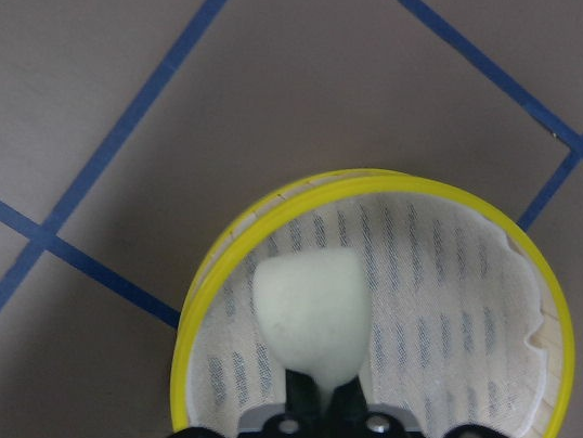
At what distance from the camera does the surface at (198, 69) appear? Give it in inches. 11.2 in
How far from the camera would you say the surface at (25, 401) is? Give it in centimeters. 29.9 cm
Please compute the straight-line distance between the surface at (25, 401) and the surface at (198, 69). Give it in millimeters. 222 mm
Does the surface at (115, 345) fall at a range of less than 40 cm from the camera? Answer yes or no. yes
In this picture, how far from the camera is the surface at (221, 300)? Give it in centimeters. 27.3 cm
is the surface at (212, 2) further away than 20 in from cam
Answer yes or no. no
